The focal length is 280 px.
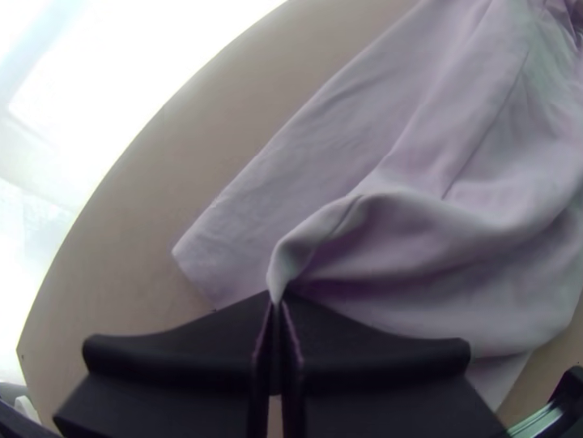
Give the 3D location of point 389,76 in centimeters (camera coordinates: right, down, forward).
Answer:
(7.3, -10.3, 17.6)

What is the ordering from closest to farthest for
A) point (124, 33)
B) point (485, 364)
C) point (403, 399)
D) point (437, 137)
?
point (403, 399), point (485, 364), point (437, 137), point (124, 33)

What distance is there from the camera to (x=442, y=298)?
122mm

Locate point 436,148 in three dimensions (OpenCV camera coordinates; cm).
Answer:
(8.3, -4.1, 14.1)

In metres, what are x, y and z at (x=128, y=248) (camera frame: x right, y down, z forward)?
(-0.128, 0.023, 0.192)

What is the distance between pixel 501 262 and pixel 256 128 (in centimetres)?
17.8

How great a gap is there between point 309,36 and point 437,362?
25.9cm

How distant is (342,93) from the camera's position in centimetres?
18.1

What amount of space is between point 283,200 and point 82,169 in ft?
1.269

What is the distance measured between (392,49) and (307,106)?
92mm

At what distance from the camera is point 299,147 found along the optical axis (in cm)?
17.4

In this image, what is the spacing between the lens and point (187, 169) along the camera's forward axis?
0.199 m

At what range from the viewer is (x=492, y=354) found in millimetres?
102

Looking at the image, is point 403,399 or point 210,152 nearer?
point 403,399

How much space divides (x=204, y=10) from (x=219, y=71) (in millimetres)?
235

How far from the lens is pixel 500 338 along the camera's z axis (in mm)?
101

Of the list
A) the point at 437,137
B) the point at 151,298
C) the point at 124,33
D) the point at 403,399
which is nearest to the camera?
the point at 403,399

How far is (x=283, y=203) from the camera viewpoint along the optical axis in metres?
0.163

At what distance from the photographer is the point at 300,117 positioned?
0.588 ft

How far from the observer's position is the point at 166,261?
177mm

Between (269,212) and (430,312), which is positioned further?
(269,212)

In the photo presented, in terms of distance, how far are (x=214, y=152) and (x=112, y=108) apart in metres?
0.287
